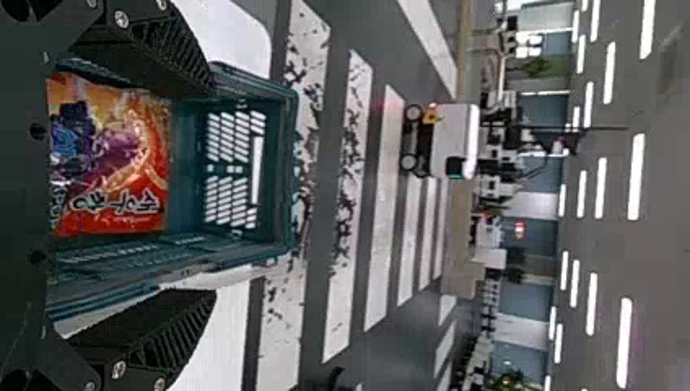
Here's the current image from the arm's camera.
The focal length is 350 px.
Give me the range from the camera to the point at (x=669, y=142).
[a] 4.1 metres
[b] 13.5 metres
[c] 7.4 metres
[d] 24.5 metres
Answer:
a
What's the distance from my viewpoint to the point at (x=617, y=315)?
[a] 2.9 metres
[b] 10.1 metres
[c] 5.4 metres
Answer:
c
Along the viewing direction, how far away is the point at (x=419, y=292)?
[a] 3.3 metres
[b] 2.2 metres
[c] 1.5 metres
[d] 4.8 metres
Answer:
d
